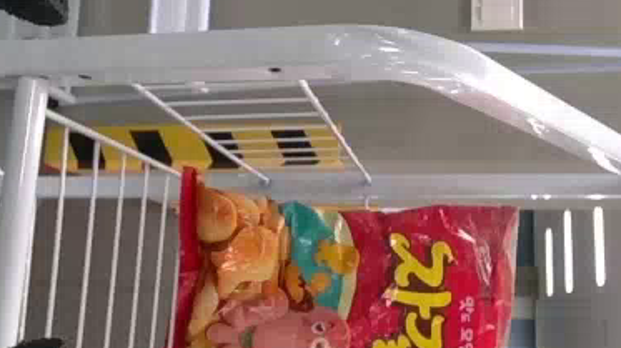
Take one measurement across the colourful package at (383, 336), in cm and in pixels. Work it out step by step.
Real size ≈ 20.3 cm
Edge pixels: (174, 319), (503, 347)
Apparent size = sqrt((503 - 174)^2 + (347 - 319)^2) = 330 px
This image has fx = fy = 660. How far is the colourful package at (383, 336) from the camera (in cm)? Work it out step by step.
Depth = focal length * real size / apparent size = 660 * 20.3 / 330 = 40.6 cm
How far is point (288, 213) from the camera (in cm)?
40.8
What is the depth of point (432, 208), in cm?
42.4
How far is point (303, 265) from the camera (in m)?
0.391
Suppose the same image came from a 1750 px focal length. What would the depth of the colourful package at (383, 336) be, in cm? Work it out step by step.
Depth = focal length * real size / apparent size = 1750 * 20.3 / 330 = 107.7 cm
